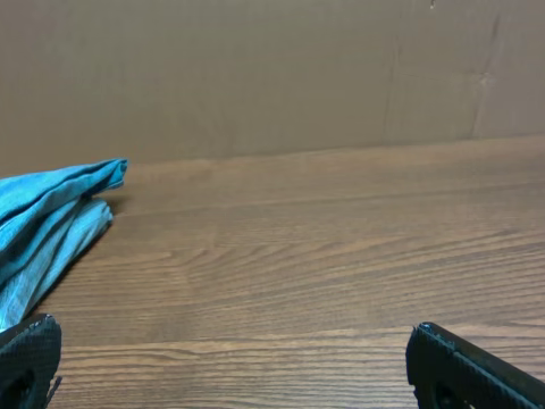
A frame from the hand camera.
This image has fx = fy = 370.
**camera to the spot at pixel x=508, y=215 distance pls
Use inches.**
17.5

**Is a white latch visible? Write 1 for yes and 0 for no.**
0

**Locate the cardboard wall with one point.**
x=236, y=68

